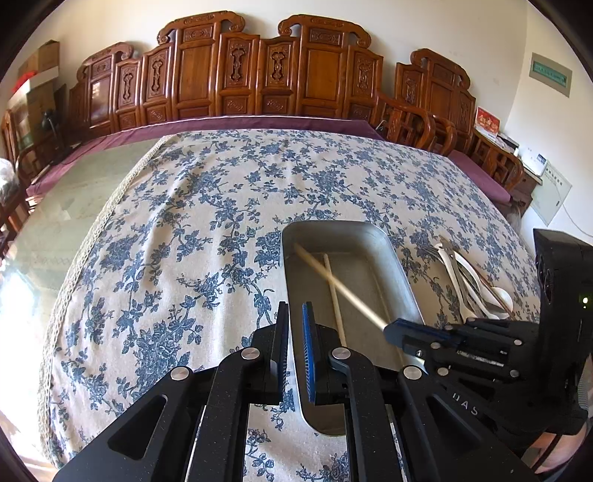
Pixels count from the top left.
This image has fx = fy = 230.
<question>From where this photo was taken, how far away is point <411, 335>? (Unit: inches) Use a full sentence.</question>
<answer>Along the camera's viewing axis, point <411, 335> is 5.7 inches out.</answer>
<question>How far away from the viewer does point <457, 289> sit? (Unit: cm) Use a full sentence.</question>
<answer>The distance from the camera to point <457, 289> is 25.8 centimeters.</answer>
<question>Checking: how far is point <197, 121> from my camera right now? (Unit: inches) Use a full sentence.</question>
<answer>The range from the camera to point <197, 121> is 39.4 inches.</answer>
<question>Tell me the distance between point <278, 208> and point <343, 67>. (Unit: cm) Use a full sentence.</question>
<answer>Point <278, 208> and point <343, 67> are 116.9 centimeters apart.</answer>
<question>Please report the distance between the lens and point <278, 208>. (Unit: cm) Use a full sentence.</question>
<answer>Looking through the camera, point <278, 208> is about 34.9 centimeters away.</answer>
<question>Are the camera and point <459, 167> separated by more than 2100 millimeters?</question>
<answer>No.</answer>
